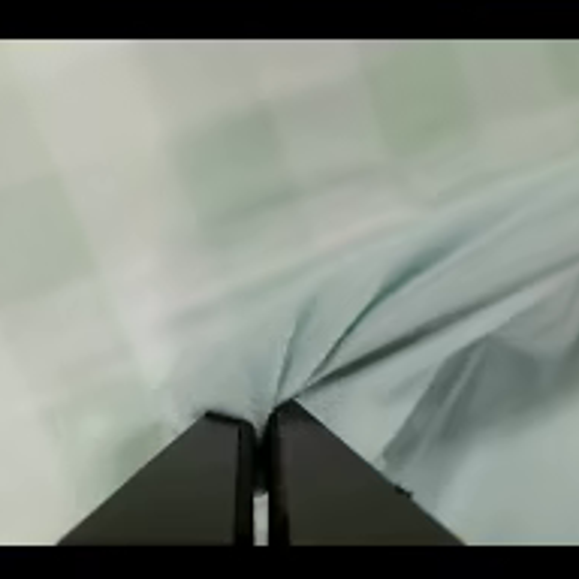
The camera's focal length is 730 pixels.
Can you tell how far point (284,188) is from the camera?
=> Depth: 27.3 cm.
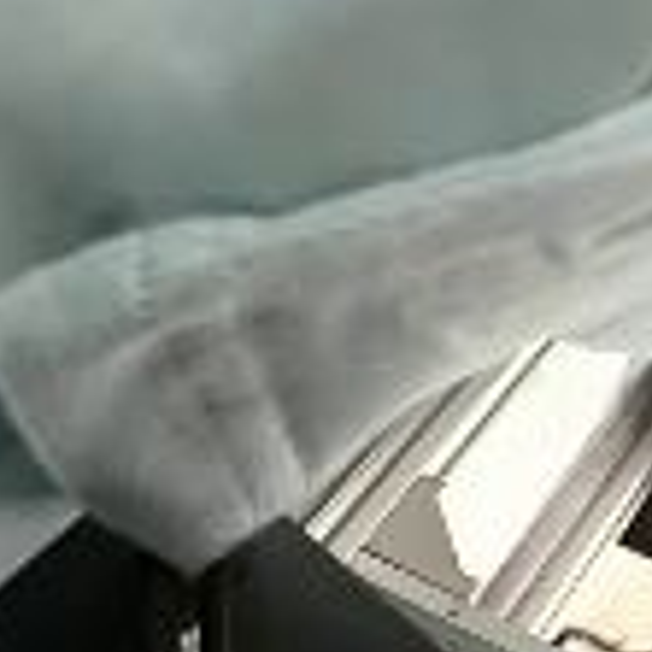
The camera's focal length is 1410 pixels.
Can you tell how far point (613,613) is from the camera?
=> Depth: 59.5 cm.
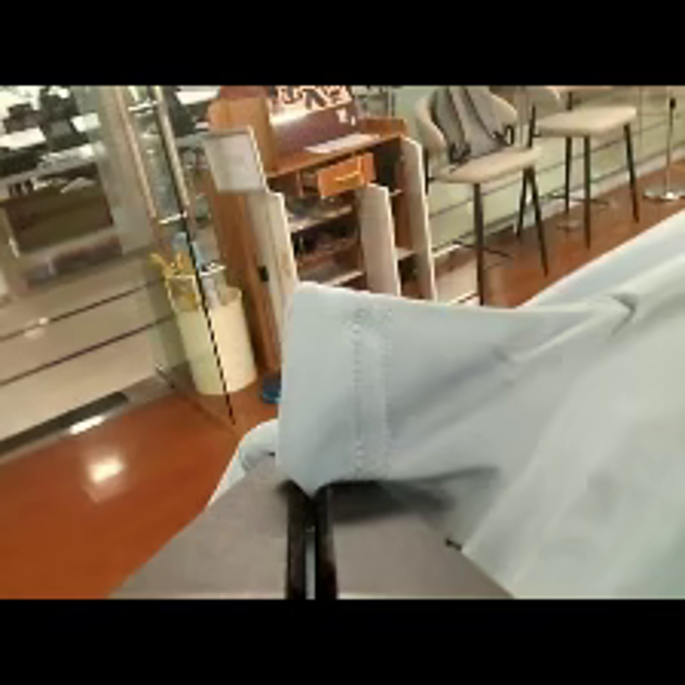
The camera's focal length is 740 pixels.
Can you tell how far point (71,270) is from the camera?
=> Depth: 352.6 cm.
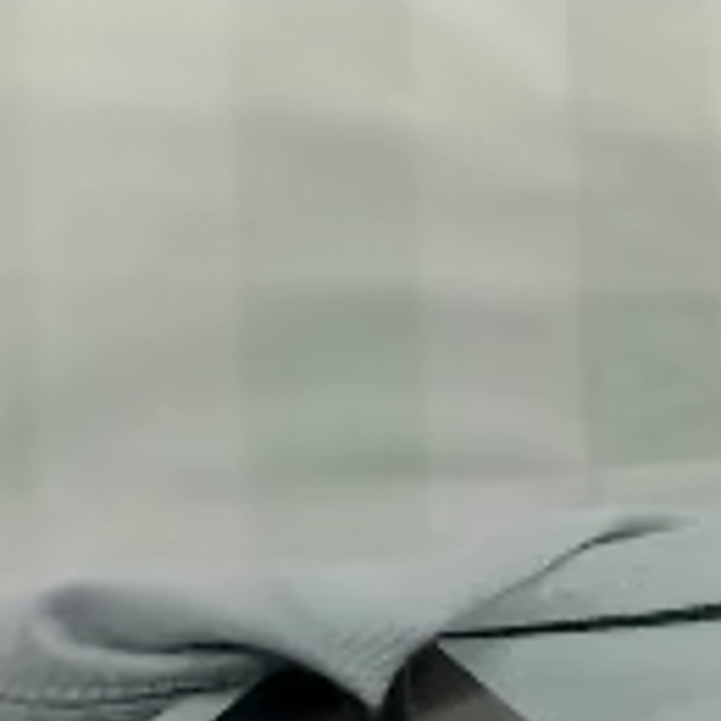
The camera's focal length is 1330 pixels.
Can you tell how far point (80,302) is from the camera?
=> Depth: 25.0 cm.
